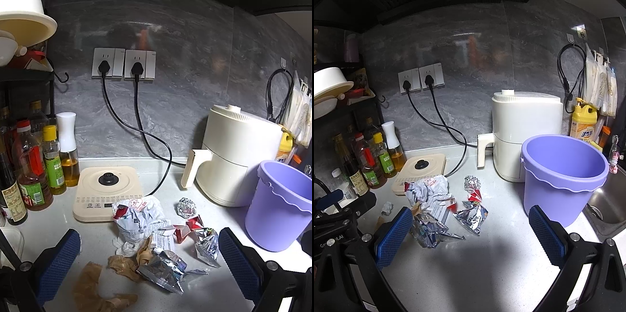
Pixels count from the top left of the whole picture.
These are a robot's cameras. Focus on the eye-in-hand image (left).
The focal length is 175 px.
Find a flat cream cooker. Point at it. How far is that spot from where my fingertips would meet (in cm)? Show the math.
Where the fingertips would meet: pixel (147, 227), depth ~ 13.1 cm
Flat cream cooker: pixel (106, 192), depth ~ 42.9 cm
Forward = object depth - fingertip depth = 42.9 - 13.1 = 29.8 cm
Right of the fingertips ~ -10.4 cm
Down from the fingertips ~ -0.8 cm
Distance = sqrt(forward**2 + right**2 + down**2) = sqrt(29.8**2 + (-10.4)**2 + (-0.8)**2) = 31.6 cm
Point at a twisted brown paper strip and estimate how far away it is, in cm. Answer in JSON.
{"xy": [97, 297], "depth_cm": 21.9}
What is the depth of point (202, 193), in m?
0.515
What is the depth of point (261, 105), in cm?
54.6
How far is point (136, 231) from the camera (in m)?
0.286
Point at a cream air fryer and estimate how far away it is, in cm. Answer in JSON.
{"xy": [236, 161], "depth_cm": 38.7}
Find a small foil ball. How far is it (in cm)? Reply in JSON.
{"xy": [187, 208], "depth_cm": 40.5}
